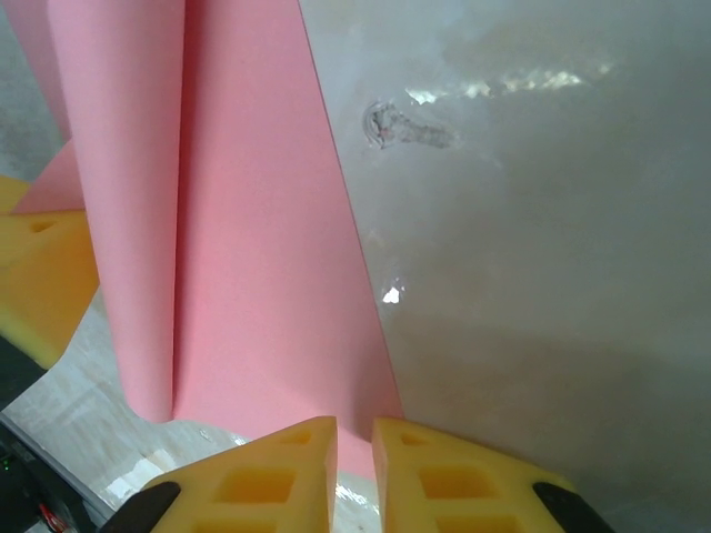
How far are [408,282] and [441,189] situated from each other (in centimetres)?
1.7

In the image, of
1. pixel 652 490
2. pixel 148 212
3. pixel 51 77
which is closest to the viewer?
pixel 652 490

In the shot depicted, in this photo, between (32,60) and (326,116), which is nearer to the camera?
(326,116)

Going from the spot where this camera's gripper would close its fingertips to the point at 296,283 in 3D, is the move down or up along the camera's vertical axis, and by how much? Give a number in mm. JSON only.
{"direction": "up", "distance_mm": 33}

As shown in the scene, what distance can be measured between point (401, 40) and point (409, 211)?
0.077ft

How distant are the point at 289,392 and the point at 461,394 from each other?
0.04 meters

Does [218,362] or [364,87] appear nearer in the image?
[364,87]

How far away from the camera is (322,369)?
0.301 ft

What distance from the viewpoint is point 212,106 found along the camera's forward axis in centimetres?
8.0

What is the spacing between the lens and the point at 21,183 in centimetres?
11.9

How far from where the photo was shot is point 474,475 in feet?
0.23

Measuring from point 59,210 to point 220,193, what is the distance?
54 millimetres

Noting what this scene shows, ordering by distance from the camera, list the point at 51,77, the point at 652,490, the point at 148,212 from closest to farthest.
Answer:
1. the point at 652,490
2. the point at 148,212
3. the point at 51,77

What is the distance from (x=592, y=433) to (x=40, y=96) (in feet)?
0.51

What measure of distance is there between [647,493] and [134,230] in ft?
0.32

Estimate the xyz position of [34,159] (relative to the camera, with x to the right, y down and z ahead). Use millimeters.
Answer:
(-105, -37, 141)

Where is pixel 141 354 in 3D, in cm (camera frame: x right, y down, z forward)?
(-5.7, 2.2, 11.5)

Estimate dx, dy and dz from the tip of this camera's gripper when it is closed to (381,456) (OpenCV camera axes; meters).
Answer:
(0.004, -0.002, -0.015)

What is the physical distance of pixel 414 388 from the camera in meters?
0.08

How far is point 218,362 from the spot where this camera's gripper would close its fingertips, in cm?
4.5

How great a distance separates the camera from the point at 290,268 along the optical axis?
0.281 feet

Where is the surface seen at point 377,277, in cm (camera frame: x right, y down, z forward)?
(0.4, 0.1, 7.5)

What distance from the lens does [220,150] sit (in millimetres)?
84

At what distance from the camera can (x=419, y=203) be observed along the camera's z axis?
0.07 meters

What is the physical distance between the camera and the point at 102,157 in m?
0.08

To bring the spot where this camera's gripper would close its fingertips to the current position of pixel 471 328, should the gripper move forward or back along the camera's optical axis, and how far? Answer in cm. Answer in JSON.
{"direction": "back", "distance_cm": 2.6}
